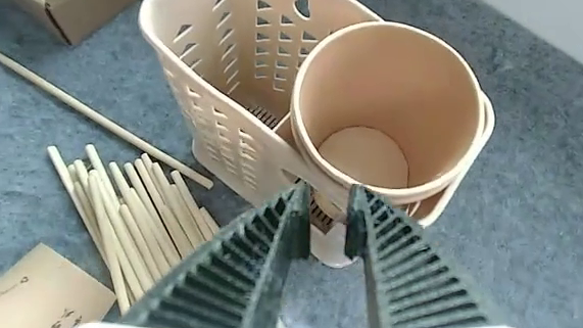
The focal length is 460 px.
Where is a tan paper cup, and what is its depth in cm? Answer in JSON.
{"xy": [386, 110], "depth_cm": 24.5}
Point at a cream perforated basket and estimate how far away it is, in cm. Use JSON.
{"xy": [232, 26], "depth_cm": 26.7}
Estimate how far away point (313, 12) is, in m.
0.233
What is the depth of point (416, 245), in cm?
10.1
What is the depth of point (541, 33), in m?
0.432
